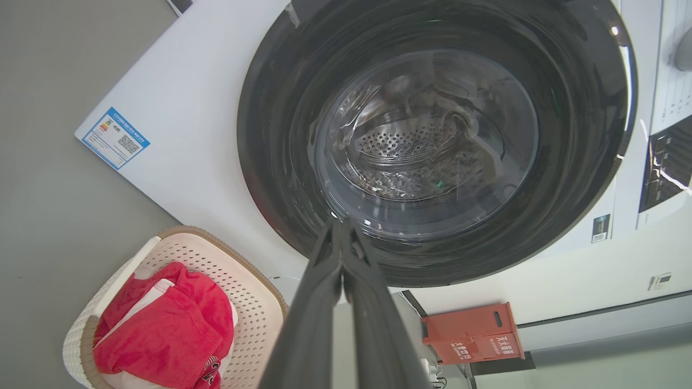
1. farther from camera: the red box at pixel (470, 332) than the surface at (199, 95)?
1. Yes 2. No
1
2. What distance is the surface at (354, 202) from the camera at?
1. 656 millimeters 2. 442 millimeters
2
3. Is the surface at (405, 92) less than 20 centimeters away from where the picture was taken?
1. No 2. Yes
1
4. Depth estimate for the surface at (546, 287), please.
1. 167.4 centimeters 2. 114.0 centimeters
2
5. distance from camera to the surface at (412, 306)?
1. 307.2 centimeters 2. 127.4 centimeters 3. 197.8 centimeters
2
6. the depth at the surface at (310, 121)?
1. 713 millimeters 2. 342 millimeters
2
